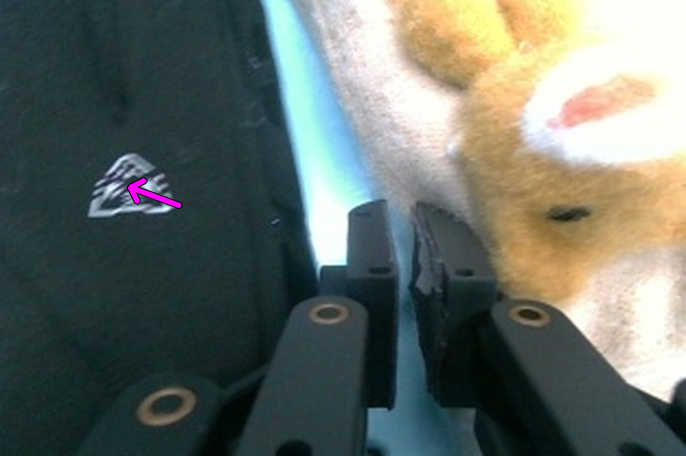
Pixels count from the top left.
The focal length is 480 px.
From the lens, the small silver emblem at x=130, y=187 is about 9.3 cm away.
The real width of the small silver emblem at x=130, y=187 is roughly 1.3 cm.
